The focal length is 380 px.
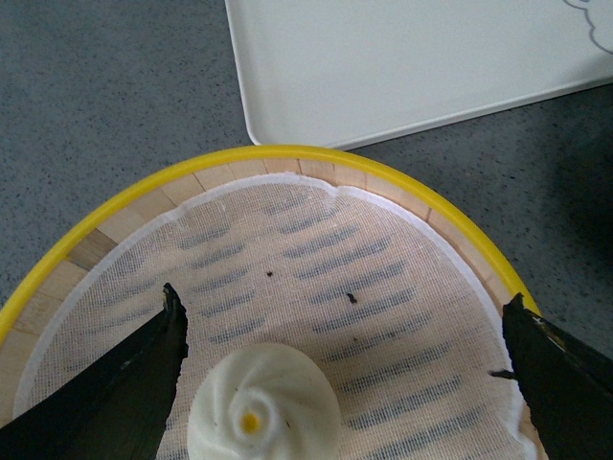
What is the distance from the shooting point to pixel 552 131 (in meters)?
0.237

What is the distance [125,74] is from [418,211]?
291 millimetres

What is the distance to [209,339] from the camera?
0.578 ft

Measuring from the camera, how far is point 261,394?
0.130 metres

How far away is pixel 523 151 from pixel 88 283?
25.4 cm

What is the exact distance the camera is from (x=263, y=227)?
196mm

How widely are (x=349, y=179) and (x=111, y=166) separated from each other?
19.1 centimetres

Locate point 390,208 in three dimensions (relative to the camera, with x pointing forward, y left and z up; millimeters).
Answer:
(173, -38, 12)

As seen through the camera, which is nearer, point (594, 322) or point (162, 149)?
point (594, 322)

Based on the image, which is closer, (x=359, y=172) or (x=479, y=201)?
(x=359, y=172)

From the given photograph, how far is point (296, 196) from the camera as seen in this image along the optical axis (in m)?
0.191

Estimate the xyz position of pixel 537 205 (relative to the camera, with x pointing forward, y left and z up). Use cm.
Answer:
(21.5, -13.2, 1.7)

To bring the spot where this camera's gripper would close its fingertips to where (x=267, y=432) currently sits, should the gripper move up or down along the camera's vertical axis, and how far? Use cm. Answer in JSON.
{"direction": "down", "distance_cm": 4.2}

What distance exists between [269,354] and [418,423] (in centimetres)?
6.5

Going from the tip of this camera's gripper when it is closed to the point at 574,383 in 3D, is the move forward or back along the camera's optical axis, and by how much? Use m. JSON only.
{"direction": "back", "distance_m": 0.026}

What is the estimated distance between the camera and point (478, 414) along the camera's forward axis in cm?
14.3

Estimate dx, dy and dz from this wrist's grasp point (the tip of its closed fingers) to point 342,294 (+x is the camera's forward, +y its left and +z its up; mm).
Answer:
(75, -8, -6)

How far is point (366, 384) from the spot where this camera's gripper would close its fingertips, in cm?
7.1

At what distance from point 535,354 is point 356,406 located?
0.087 meters

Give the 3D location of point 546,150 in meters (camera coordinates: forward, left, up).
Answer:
(0.231, -0.147, 0.052)

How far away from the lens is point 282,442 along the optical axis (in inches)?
4.85

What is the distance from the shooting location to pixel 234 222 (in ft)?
0.649

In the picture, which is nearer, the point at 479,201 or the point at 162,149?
the point at 479,201

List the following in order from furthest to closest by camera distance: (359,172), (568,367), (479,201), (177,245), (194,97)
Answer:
(194,97)
(479,201)
(177,245)
(359,172)
(568,367)

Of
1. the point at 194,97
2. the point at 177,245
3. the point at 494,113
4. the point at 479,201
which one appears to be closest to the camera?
the point at 177,245

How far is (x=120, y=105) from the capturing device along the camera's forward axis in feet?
1.004

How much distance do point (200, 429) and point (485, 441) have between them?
10.2 cm
